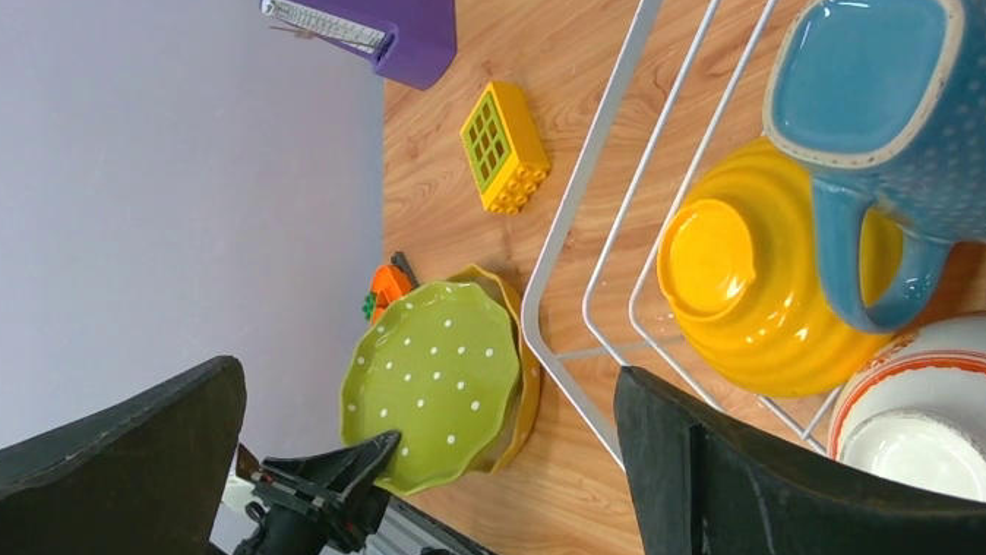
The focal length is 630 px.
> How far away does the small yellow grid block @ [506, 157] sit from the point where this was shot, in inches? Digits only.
20.4
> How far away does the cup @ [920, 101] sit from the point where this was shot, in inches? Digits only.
6.1
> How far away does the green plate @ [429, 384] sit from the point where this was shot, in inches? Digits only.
22.7
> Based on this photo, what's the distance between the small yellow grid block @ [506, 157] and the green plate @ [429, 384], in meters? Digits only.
0.214
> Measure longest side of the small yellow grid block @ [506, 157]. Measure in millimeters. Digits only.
108
